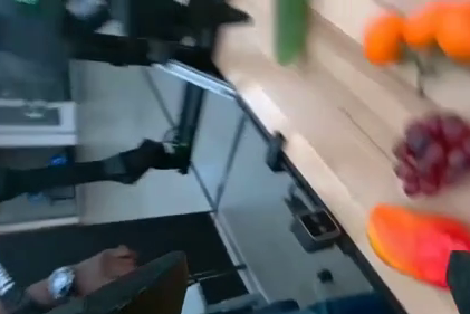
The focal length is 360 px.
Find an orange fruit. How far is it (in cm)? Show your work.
Position in the image: (383, 31)
Opposite edges: (364, 36), (402, 39)
Span in pixels = √((402 - 364)² + (39 - 36)²) = 38 px
True span ≈ 3.3 cm
Depth = focal length · true span / span in pixels = 360 · 3.3 / 38 = 31.3 cm
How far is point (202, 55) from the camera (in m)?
0.670
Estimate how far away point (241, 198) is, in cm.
237.4
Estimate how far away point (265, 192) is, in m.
2.122
